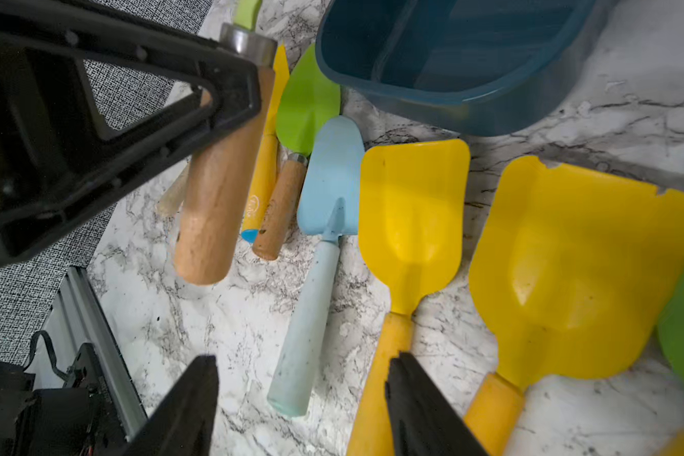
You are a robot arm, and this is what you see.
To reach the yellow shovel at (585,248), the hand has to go right.
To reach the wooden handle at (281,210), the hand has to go left.
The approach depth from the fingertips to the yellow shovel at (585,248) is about 6.4 centimetres.
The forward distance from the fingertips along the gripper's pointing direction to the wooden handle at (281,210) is 18.0 centimetres.
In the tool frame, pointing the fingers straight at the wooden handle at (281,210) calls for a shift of 1.8 centimetres to the left and 5.8 centimetres down.
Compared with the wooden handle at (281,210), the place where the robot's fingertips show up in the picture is lower.
